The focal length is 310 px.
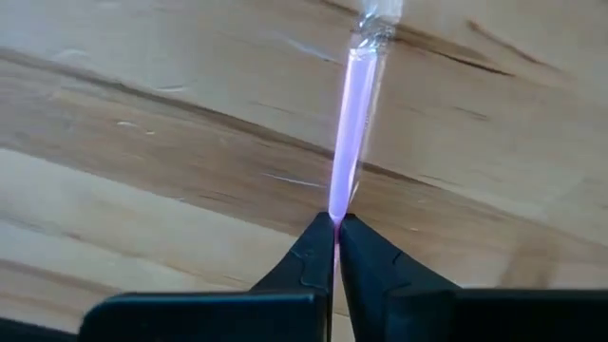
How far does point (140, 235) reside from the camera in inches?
5.26

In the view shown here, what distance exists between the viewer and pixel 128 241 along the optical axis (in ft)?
0.45

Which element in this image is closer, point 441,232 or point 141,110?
point 141,110

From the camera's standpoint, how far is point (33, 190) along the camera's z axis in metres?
0.12

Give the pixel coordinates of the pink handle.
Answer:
[335,214]

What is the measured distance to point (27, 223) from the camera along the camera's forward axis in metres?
0.14

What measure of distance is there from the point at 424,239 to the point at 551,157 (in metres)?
0.05

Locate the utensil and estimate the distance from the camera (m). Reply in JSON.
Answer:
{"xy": [354, 113], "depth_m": 0.085}

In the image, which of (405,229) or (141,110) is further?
(405,229)

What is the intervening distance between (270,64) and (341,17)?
0.069 ft

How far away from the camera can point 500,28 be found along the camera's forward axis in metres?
0.07

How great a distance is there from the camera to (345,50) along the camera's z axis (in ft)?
0.24

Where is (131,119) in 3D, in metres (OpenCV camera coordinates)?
(-0.056, -0.017, 0.095)

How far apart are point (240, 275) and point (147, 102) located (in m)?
0.09

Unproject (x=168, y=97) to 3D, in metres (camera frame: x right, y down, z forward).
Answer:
(-0.041, -0.022, 0.089)

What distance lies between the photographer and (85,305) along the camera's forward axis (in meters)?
0.19

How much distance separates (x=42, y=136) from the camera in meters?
0.10

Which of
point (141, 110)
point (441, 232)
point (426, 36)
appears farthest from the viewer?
point (441, 232)

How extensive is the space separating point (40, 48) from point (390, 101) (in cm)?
9.7
